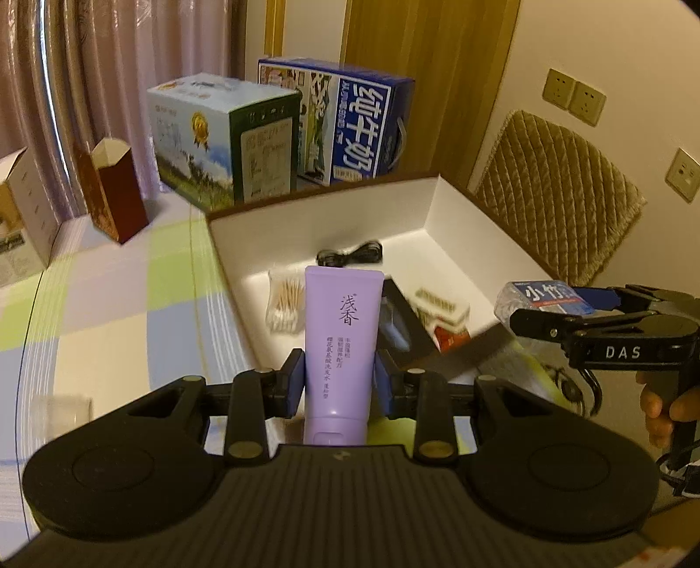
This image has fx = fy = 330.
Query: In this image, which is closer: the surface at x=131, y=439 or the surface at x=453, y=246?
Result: The surface at x=131, y=439
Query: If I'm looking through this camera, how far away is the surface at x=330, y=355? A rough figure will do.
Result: 15 cm
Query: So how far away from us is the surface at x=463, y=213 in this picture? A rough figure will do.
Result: 45 cm
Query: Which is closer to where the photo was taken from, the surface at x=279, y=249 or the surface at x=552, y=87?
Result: The surface at x=279, y=249
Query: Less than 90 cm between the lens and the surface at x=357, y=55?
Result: Yes
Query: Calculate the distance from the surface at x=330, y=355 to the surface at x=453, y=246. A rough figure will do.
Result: 40 cm
